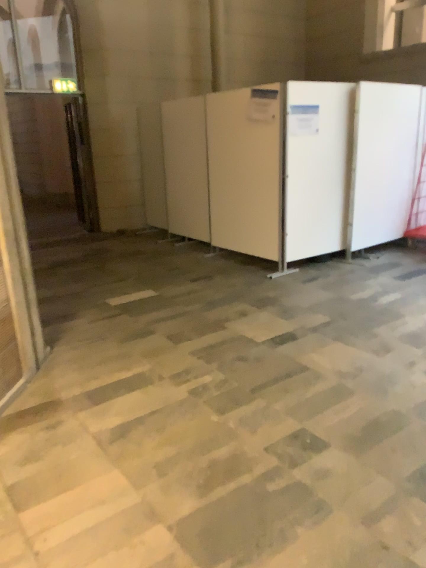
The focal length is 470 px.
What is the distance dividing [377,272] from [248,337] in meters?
2.02

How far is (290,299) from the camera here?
4258 millimetres

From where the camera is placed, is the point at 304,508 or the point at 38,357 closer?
the point at 304,508

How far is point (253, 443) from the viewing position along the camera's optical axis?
230 cm

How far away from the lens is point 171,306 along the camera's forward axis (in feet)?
13.9

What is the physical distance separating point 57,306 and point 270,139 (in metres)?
2.68

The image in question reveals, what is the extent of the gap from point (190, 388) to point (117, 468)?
77 centimetres

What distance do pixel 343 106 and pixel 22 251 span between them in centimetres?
371

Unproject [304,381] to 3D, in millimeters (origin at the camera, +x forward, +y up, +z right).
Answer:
(2855, -633, 560)

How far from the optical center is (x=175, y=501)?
6.41ft

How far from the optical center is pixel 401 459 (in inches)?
84.5

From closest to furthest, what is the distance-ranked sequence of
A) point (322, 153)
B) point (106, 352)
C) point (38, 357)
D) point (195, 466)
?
point (195, 466)
point (38, 357)
point (106, 352)
point (322, 153)

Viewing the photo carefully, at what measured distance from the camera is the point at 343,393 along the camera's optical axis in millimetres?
2711

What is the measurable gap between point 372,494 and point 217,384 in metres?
1.16

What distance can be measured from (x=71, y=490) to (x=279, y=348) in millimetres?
1738

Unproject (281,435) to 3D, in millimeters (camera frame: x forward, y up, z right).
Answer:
(2355, -789, 350)

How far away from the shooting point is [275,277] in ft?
16.1

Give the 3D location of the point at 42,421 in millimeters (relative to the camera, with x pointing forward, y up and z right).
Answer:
(2545, -781, -923)

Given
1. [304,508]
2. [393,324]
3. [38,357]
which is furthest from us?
[393,324]

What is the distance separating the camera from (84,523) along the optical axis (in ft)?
6.10

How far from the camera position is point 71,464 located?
221cm

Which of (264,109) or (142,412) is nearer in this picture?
(142,412)
